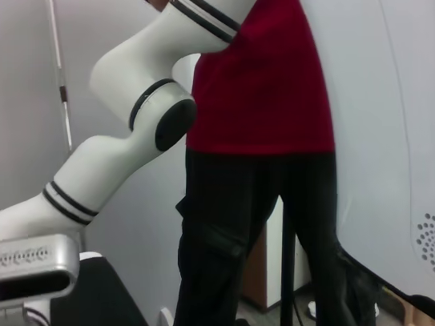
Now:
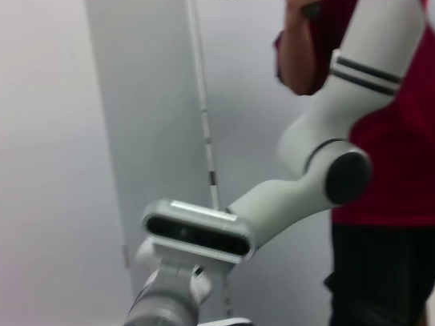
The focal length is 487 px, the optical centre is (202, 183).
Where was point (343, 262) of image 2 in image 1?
[194, 188]
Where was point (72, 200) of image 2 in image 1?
out of view
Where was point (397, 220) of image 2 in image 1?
[244, 151]
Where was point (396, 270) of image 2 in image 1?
[241, 196]
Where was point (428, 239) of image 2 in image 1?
[270, 168]
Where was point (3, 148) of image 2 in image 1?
out of view
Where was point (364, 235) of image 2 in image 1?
[214, 164]
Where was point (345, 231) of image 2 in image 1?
[197, 160]
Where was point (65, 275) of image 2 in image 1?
out of view
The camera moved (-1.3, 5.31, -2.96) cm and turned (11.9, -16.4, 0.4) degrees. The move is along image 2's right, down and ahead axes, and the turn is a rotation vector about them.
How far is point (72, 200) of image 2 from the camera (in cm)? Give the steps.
In image 1: out of view, so can't triangulate
Estimated depth ≈ 80.2 cm
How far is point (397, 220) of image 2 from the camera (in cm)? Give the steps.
In image 1: (244, 151)
Lens distortion: small
Without the rotation = (244, 151) rotated by (-11.9, 16.4, -0.4) degrees = (394, 254)
Parallax in y = 254 - 220 = 34 px
Pixels from centre = 254 - 183 = 71 px
Depth = (focal length × move down - pixels from centre × move ahead) / parallax = (487 × 5.31 - 71 × (-2.96)) / 34 = (2585.97 - (-210.16)) / 34 = 2796.13 / 34 = 82.2 cm
